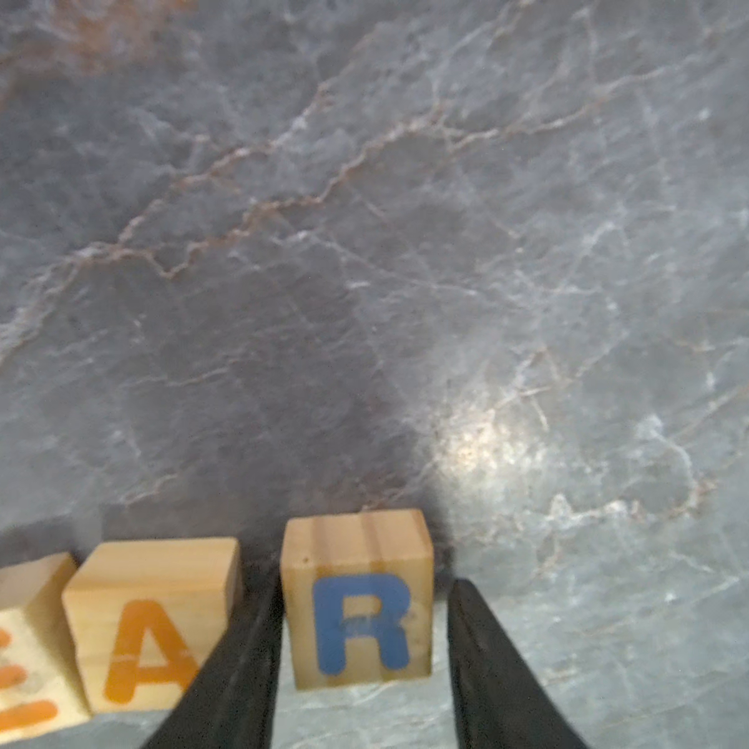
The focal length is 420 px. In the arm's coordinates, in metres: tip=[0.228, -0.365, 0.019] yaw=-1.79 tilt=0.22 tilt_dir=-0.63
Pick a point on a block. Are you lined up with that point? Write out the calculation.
Block: at (358, 565)
Going straight down, the gripper lands at: (351, 607)
Error right in the picture ≈ 0.000 m
Error up in the picture ≈ 0.019 m
Picture right, in the arm's axes = (cos(yaw), sin(yaw)) = (cos(-1.79), sin(-1.79)) = (-0.217, -0.976)
Picture up, in the arm's axes = (-sin(yaw), cos(yaw)) = (0.976, -0.217)
Move = error right · picture right + error up · picture up = 0.000 · (-0.217, -0.976) + 0.019 · (0.976, -0.217) = (0.019, -0.004) m
Goal = tip + move = (0.228, -0.365) + (0.019, -0.004) = (0.247, -0.369) m
Length of the move = √(0.019² + (-0.004)²) = 0.019 m
Lined up (within 0.02 m)? 0.019 < 0.02, so yes
